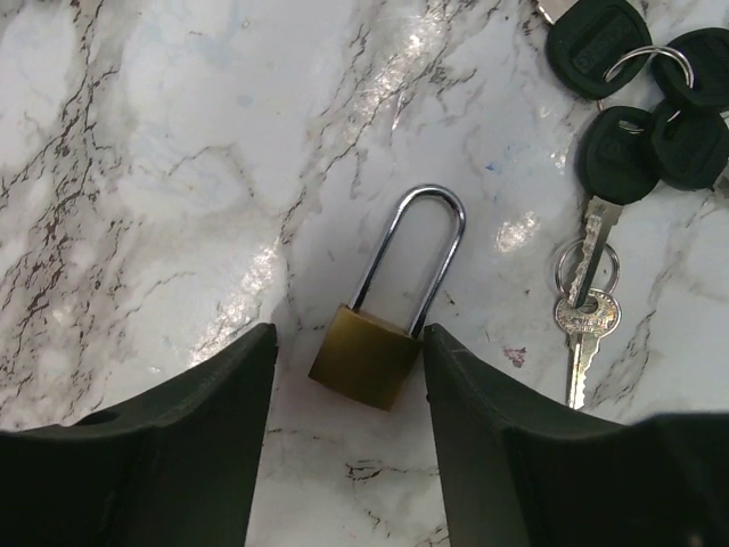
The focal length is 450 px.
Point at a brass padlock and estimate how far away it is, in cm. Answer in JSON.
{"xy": [366, 359], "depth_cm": 14.5}
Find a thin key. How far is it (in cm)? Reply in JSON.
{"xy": [616, 171], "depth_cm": 13.7}
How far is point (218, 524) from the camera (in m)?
0.089
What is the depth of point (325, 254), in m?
0.149
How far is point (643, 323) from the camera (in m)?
0.151
